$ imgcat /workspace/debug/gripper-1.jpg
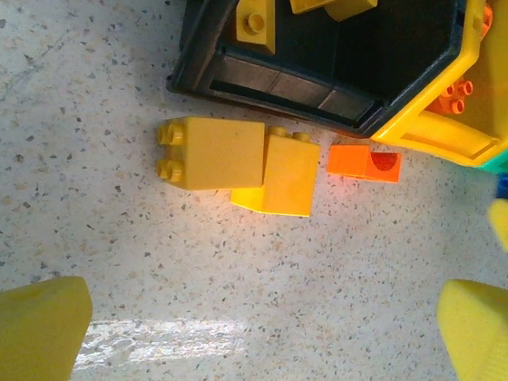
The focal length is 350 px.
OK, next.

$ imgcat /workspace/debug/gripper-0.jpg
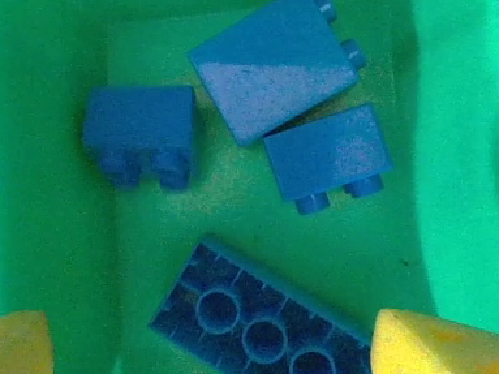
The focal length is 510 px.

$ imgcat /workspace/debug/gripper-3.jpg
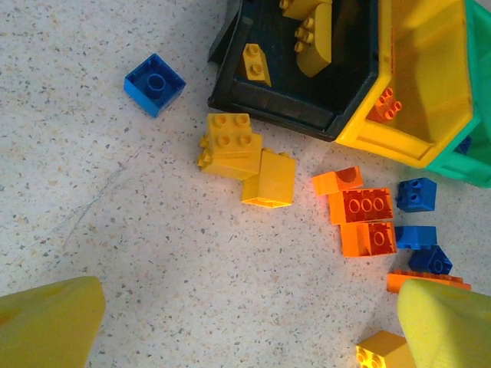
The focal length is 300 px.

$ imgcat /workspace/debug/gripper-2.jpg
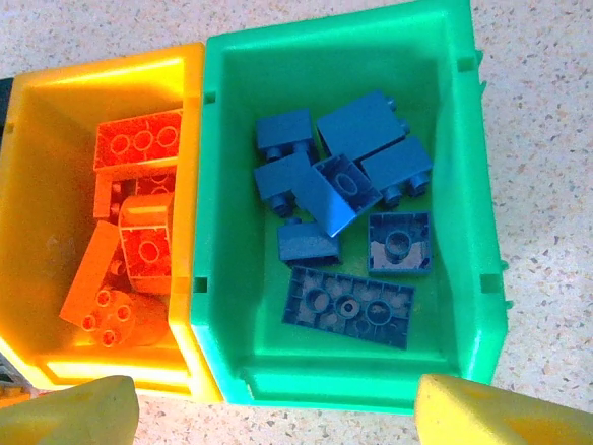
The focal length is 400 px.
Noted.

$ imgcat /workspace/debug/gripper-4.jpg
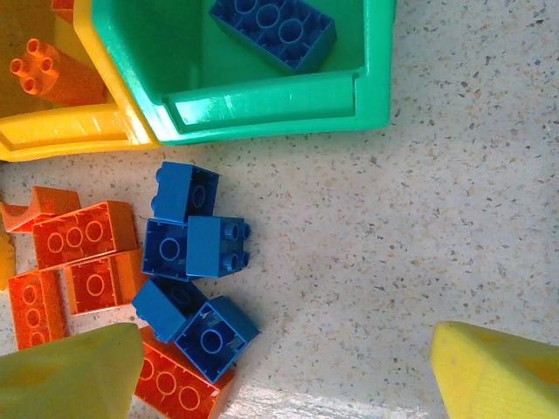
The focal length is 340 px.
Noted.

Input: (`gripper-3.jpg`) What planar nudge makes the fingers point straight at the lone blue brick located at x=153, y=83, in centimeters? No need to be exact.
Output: 7 cm left / 4 cm up.
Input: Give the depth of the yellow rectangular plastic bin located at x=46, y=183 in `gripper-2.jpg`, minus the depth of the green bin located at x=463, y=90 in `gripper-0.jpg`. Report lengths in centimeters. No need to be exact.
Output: 12 cm.
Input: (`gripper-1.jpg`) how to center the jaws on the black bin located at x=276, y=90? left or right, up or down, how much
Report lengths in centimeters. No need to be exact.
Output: 1 cm right / 3 cm up.
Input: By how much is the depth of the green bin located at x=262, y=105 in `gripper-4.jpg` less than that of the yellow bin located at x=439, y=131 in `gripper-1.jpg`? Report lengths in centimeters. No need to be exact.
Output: 6 cm.
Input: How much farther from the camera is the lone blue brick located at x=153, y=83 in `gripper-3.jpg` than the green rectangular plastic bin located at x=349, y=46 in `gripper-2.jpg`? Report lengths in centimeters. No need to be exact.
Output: 4 cm.
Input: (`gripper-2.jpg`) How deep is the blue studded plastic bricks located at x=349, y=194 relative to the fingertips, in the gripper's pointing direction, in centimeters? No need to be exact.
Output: ~12 cm.
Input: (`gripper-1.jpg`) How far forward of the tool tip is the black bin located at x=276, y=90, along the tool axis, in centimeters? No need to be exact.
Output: ~9 cm.
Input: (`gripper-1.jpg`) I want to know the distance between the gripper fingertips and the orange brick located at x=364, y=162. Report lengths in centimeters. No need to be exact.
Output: ~13 cm.
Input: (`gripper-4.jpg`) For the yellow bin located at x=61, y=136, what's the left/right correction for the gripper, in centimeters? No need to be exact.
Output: 13 cm left.
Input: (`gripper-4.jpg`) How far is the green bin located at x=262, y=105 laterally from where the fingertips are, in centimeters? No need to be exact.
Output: 1 cm left.
